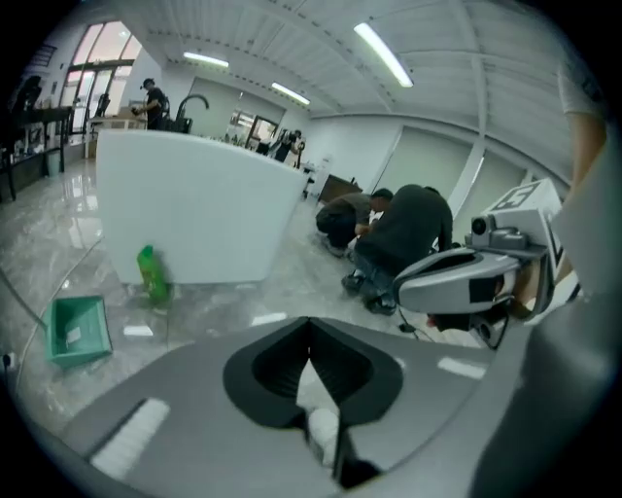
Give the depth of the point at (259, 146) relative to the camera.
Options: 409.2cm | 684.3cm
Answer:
409.2cm
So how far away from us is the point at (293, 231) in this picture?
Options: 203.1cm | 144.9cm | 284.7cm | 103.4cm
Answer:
144.9cm
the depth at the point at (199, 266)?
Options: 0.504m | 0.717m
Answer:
0.504m
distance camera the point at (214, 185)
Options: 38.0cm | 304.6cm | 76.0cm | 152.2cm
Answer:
38.0cm
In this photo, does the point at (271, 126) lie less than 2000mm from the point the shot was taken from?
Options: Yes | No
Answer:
No
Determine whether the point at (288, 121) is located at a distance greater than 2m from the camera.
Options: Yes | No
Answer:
Yes
